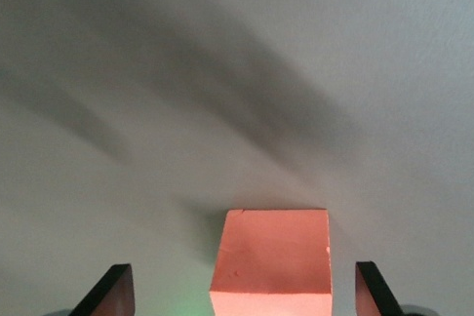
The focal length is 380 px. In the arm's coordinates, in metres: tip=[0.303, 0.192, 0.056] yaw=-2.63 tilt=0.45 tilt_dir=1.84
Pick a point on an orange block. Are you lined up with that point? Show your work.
Orange block: at (271, 296)
Spot straight below the gripper: (262, 178)
Gap right in the image: about 0.010 m
Gap up in the image: about -0.025 m
Image right, in the arm's axes = (cos(yaw), sin(yaw)) = (cos(-2.63), sin(-2.63)) = (-0.872, -0.490)
Image up, in the arm's axes = (-sin(yaw), cos(yaw)) = (0.490, -0.872)
Move = gap right * image right + gap up * image up = 0.010 * (-0.872, -0.490) + (-0.025) * (0.490, -0.872) = (-0.021, 0.017) m
New position = tip + move = (0.303, 0.192) + (-0.021, 0.017) = (0.282, 0.209) m
Distance to move = sqrt((-0.021)^2 + 0.017^2) = 0.027 m
Lined up (within 0.02 m)? 0.027 >= 0.02, so no
